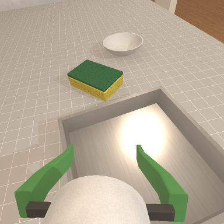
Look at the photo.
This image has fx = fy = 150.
### Estimate, in the real 3D scene, the distance from the tray at pixel (168, 144) to the bowl at pixel (122, 44).
31.1 cm.

### Of the two, the bowl at pixel (122, 44) and point (205, 96), which one is farther back?
The bowl at pixel (122, 44).

### Find the depth of the tray at pixel (168, 144).
21.1 cm.

### Looking at this photo, what's the depth of point (183, 74)?
31.6 cm.

### how far apart the sponge at pixel (96, 79) and point (50, 7)
72.3 cm.

